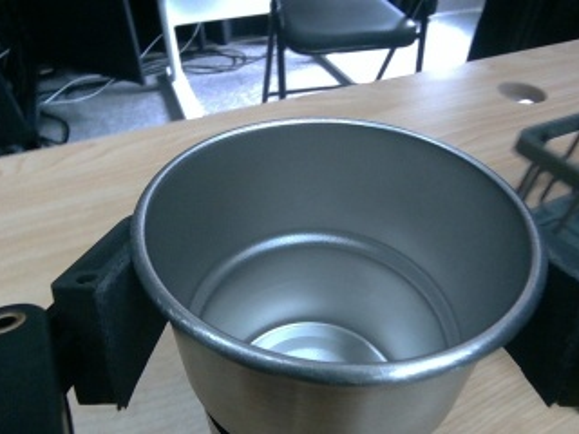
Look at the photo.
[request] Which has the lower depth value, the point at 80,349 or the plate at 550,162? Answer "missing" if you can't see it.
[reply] missing
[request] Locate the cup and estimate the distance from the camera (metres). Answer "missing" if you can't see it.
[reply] 337,272, 0.13 metres
